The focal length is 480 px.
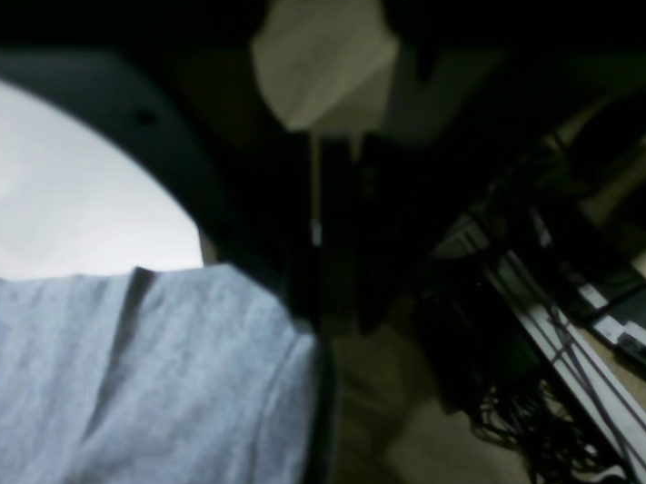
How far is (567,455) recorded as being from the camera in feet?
2.227

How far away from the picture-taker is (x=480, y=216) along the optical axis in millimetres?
961

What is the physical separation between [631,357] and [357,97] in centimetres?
99.2

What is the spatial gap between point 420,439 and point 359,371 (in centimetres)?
18.1

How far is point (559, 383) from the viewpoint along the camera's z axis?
0.731m

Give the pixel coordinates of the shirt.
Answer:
(40,428)

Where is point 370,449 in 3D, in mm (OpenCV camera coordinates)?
(84, 369, 855)

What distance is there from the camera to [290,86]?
5.516 feet

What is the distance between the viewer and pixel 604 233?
829 mm

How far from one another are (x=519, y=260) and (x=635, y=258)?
0.169 m

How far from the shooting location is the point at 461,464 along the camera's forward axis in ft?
2.497

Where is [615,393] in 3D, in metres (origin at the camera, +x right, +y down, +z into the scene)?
(0.408, 0.213, 0.683)

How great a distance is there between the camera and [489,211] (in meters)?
0.953

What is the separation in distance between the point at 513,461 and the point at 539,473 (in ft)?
0.129

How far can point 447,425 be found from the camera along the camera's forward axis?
0.804m
